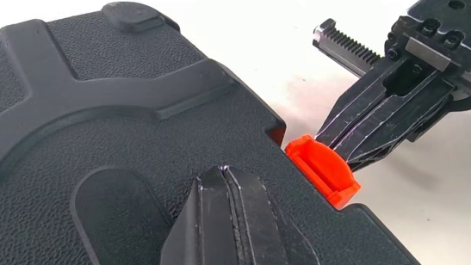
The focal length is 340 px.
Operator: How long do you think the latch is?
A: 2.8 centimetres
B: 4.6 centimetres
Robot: A
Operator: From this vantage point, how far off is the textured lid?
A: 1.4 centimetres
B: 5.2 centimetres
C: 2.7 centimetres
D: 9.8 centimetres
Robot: D
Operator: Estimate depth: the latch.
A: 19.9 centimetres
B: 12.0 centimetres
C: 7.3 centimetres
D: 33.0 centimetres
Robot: B
